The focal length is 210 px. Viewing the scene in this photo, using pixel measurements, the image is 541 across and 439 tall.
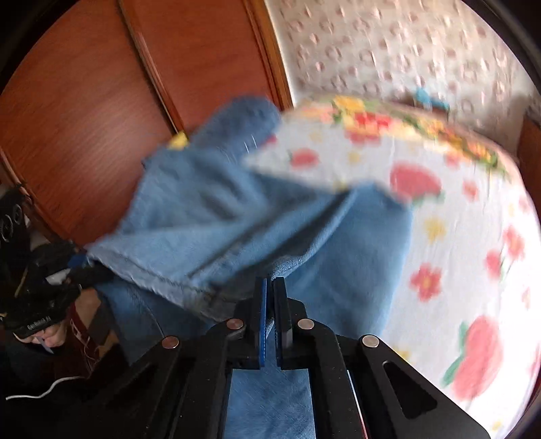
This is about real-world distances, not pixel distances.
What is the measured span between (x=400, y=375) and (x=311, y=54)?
2196mm

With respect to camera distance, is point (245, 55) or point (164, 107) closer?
point (164, 107)

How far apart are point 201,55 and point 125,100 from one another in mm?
381

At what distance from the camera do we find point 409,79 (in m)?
1.103

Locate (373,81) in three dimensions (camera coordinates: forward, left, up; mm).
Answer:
(1333, -885, 1275)

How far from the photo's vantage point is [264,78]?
97.1cm

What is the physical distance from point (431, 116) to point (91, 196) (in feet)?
6.159

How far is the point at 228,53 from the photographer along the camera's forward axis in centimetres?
73.2

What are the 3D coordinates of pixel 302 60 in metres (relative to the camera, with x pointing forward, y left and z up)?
(1.533, -0.305, 1.622)

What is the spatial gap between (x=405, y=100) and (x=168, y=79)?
176.6 cm

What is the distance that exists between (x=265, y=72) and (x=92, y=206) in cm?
109.3

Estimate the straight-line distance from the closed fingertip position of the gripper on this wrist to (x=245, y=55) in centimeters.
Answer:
115.8

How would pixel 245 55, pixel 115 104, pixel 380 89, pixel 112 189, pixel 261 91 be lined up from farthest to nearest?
pixel 380 89 > pixel 261 91 > pixel 245 55 > pixel 112 189 > pixel 115 104

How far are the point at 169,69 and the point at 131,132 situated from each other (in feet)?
0.949

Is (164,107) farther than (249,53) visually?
No

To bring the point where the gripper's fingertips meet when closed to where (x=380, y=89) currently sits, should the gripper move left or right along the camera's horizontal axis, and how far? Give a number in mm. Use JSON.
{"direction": "right", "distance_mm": 956}

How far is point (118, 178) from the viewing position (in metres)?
0.632

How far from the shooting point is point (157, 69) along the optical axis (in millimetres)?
537

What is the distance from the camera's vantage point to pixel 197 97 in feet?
2.413

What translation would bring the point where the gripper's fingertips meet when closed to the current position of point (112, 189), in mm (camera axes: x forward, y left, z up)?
(493, 600, 185)

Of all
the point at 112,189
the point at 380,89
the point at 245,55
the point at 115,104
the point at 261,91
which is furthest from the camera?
the point at 380,89

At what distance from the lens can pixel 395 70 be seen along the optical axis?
1.122 m

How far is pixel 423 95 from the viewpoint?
1094 mm

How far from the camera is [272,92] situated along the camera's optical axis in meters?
1.059

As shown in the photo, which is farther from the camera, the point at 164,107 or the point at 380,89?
the point at 380,89

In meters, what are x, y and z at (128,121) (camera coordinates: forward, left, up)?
(0.572, 0.526, 0.399)
